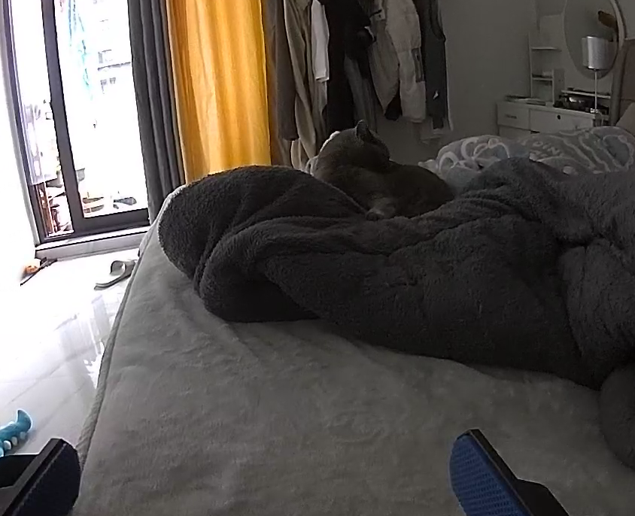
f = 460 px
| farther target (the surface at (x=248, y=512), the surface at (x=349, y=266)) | surface at (x=349, y=266) |
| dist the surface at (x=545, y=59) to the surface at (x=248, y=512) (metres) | 2.76 |
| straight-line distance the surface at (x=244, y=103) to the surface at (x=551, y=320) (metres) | 1.90 |
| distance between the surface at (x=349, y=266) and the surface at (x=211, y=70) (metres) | 1.73 |
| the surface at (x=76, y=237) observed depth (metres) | 2.30 |
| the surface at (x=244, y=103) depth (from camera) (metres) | 2.07 |
